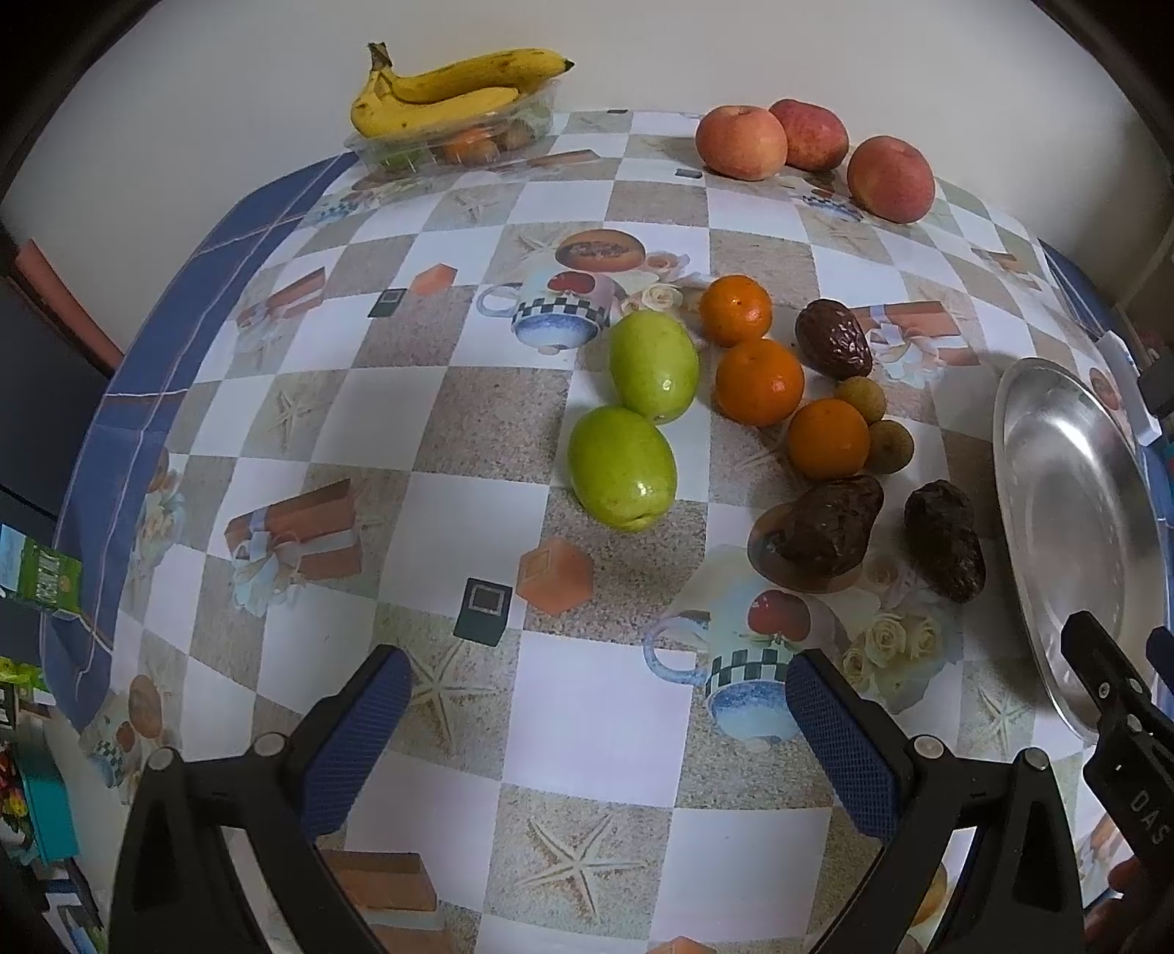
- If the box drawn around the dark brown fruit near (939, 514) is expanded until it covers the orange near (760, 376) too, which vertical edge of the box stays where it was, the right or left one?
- Right.
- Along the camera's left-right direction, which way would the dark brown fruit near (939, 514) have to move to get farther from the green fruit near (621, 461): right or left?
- Right.
